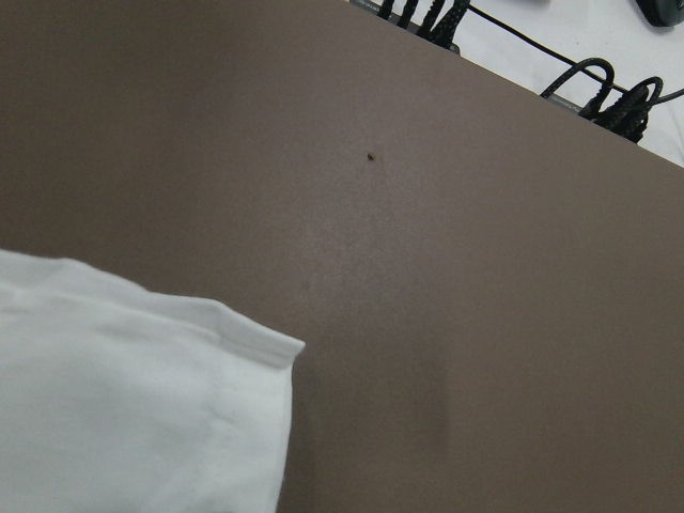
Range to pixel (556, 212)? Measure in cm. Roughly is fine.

25cm

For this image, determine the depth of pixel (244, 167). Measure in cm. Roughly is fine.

19cm

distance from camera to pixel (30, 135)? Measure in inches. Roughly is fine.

7in

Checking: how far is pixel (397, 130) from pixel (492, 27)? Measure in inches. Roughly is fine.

10in

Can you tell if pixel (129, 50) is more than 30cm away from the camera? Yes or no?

no

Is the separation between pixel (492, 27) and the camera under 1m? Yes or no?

yes

